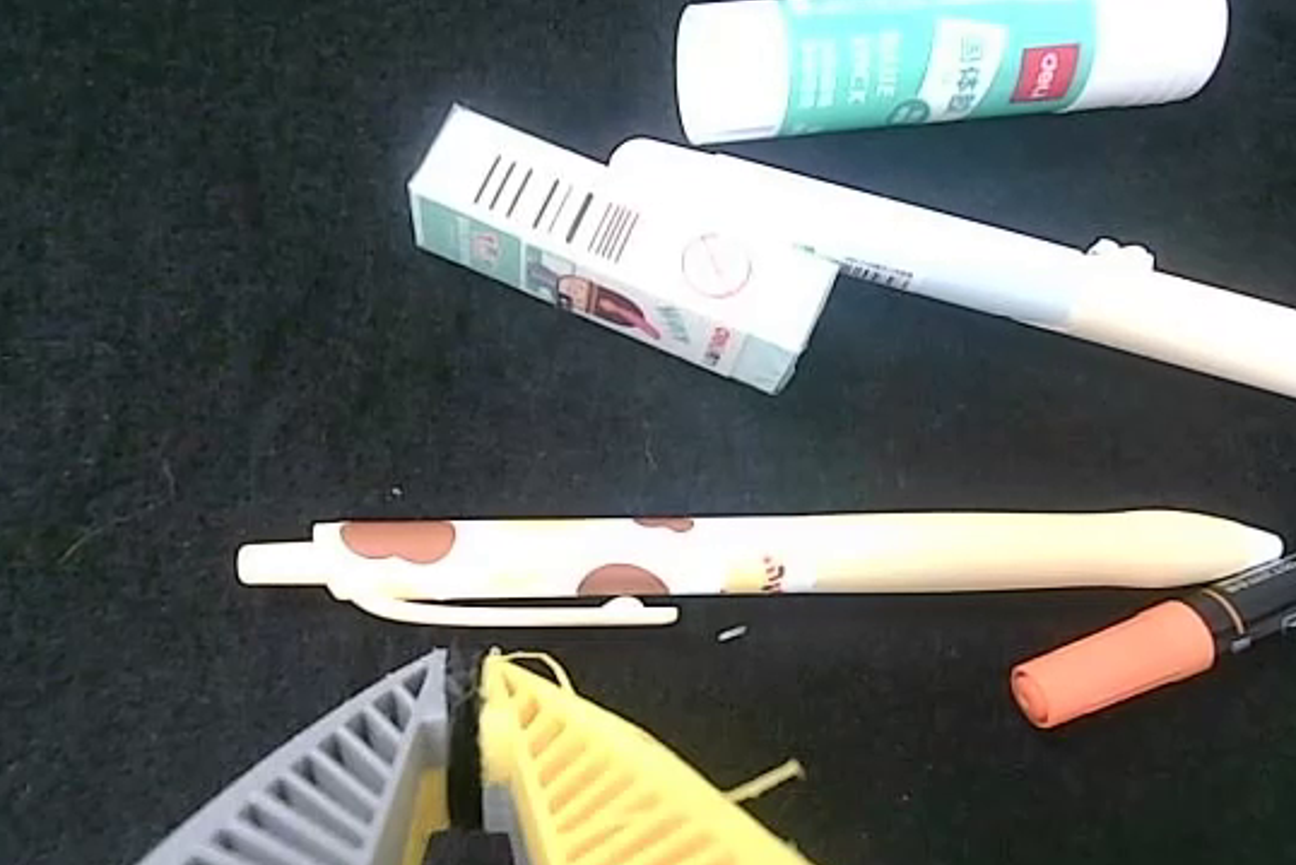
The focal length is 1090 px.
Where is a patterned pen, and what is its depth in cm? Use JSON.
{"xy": [798, 555], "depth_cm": 15.5}
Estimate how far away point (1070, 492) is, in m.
0.17
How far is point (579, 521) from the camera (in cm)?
15.6
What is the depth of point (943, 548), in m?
0.16
